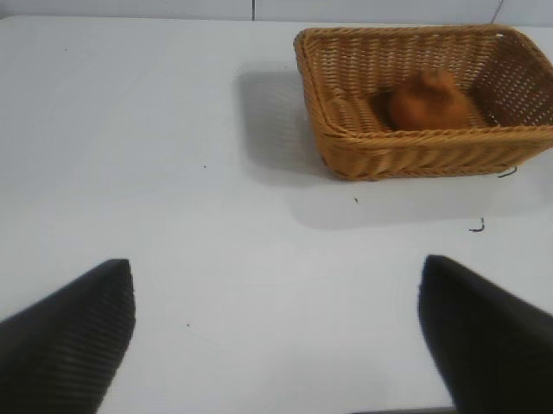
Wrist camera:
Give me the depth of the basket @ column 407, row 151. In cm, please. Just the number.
41.7
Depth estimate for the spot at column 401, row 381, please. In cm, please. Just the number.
35.4
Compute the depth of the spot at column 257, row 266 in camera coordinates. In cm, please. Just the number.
40.7
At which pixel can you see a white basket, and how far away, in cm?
White basket not found.
